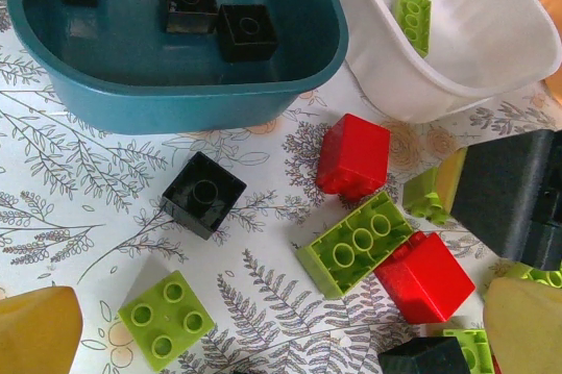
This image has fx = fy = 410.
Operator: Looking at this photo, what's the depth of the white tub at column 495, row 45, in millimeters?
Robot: approximately 344 mm
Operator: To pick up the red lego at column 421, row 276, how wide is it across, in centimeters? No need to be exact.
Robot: approximately 4 cm
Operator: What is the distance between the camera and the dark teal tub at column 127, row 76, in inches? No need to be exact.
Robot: approximately 9 in
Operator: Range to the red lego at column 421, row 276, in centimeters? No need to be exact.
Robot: approximately 22 cm
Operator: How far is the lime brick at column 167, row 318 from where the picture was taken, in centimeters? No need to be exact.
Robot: approximately 18 cm
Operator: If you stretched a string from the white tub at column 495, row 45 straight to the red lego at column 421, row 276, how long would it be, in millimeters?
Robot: approximately 231 mm
